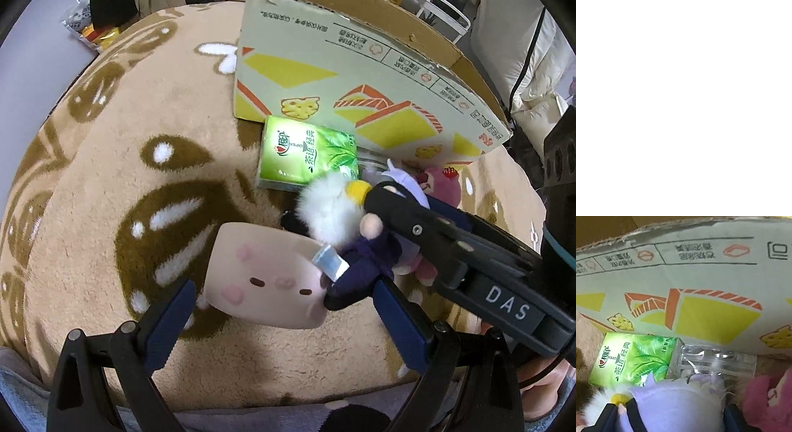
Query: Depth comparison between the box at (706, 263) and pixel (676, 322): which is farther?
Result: pixel (676, 322)
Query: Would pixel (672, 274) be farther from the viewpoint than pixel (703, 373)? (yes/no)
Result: no
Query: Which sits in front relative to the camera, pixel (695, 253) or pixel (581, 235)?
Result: pixel (695, 253)
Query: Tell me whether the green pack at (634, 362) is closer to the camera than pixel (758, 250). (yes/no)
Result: no
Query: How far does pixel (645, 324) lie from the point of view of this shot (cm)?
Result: about 16.7 cm
